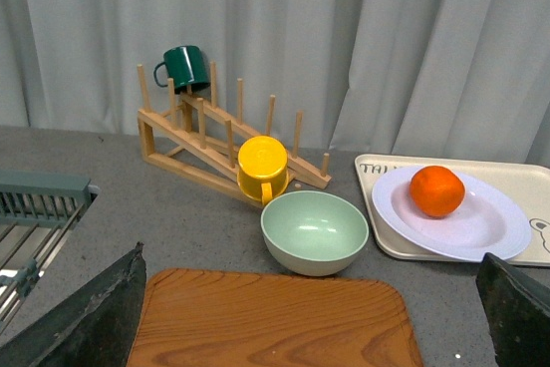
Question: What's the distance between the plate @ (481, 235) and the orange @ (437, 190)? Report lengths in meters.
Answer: 0.100 meters

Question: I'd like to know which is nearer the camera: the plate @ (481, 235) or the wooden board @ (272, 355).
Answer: the wooden board

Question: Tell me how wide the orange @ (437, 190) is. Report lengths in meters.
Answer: 0.077 meters

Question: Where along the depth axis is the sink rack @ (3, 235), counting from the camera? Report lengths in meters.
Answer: 0.626 meters

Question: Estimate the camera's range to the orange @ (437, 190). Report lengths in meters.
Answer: 0.579 meters

